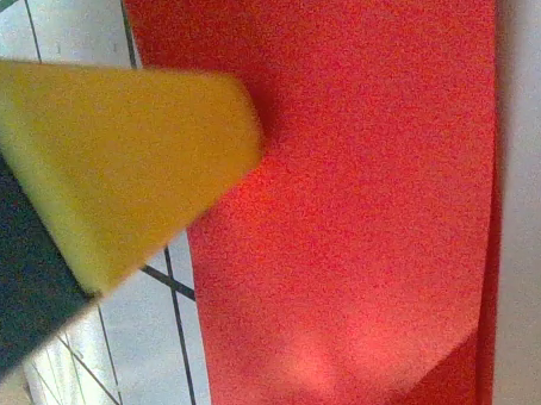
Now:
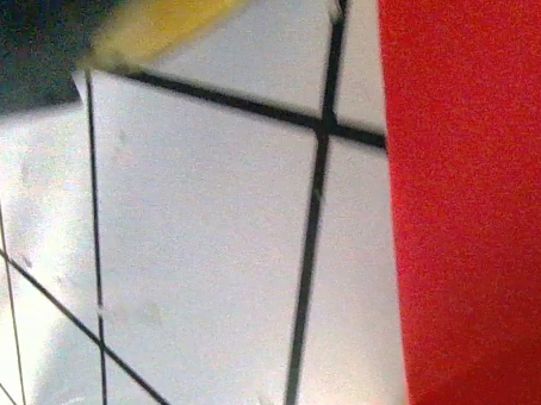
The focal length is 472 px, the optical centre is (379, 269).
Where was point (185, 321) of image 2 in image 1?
[152, 393]
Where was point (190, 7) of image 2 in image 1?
moved
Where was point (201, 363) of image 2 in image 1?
out of view
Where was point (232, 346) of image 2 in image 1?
out of view
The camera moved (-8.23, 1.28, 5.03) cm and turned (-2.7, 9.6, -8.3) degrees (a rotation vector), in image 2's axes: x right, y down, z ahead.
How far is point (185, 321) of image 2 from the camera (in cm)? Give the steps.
Match in image 1: (152, 393)
Lens distortion: small
With the camera's turn undone = (152, 393) rotated by (2.7, -9.6, 8.3) degrees = (32, 338)
Shift in x = 32 − 185 = -153 px
Pixels from centre = 32 − 379 = -347 px
Depth = (focal length × move right − pixels from centre × move ahead) ÷ shift = (472 × (-8.23) − (-347) × 5.03) ÷ (-153) = (-3884.56 − (-1745.41)) ÷ (-153) = -2139.15 ÷ (-153) = 14.0 cm
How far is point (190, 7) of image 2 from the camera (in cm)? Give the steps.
Match in image 1: it moved, so can't triangulate
Depth ≈ 7.2 cm
